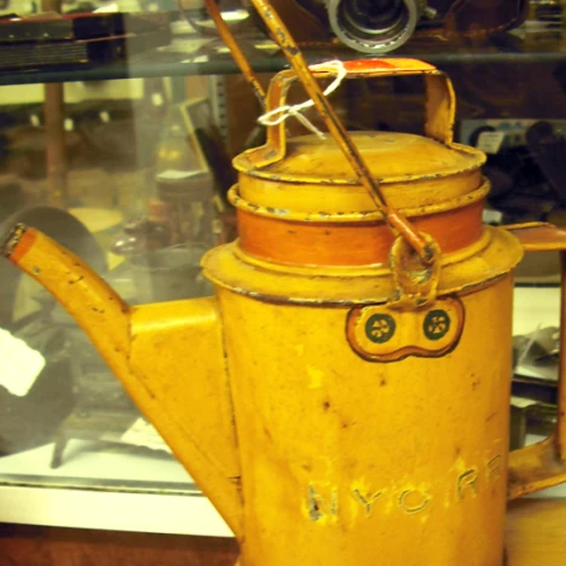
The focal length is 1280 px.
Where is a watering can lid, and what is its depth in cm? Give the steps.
Pixel: (374, 151)
Endpoints: (234, 161), (485, 156)
Apparent size = sqrt((485 - 234)^2 + (161 - 156)^2) = 251 px
Actual size: about 12.4 cm
Depth = focal length * actual size / apparent size = 1280 * 12.4 / 251 = 63.2 cm
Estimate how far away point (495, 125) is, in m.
0.939
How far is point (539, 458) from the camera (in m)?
0.755
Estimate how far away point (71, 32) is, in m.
0.836
